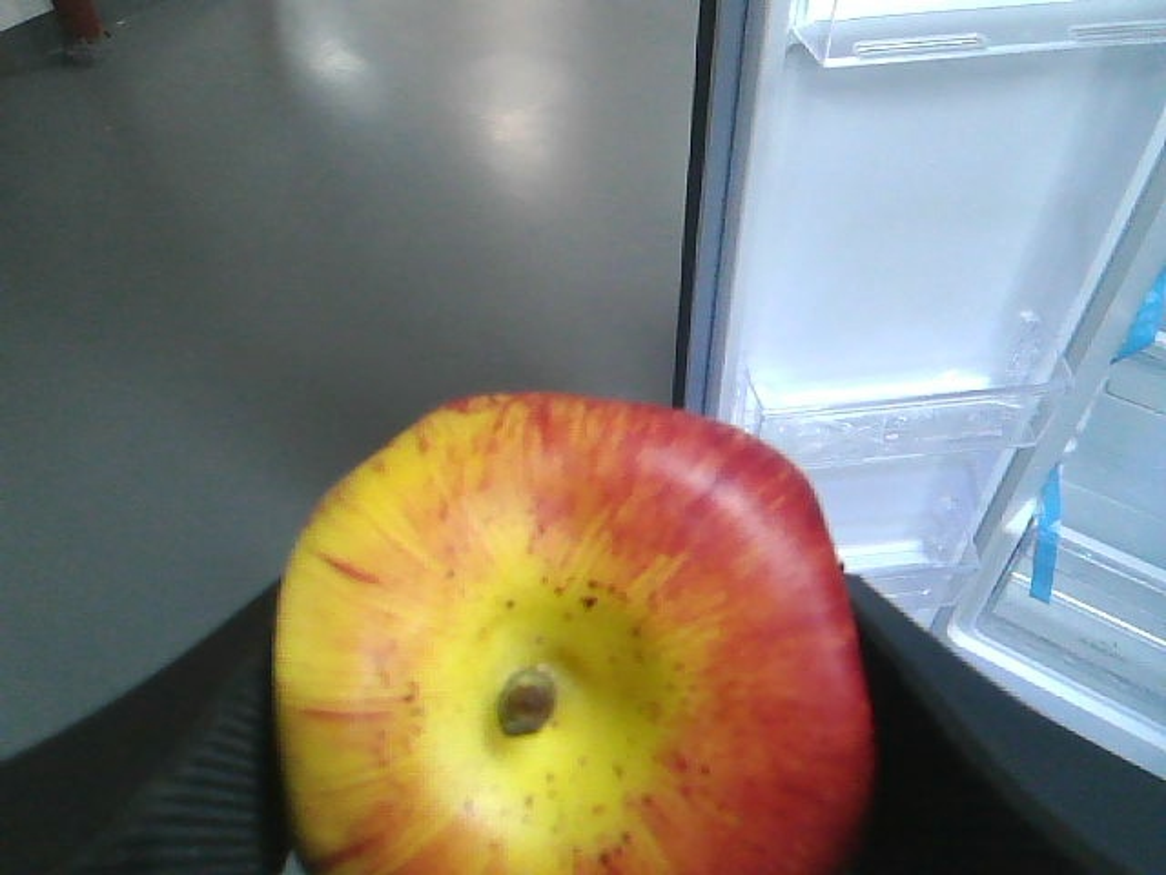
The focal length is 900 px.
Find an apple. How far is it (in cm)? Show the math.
Pixel: (569, 642)
Endpoints: (277, 634), (855, 634)
Size in the image = 855 - 277 = 578 px
True size: about 5.9 cm
Distance = focal length * true size / size in the image = 900 * 5.9 / 578 = 9.2 cm
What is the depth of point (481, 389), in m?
1.812
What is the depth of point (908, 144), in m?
0.691
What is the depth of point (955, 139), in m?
0.694
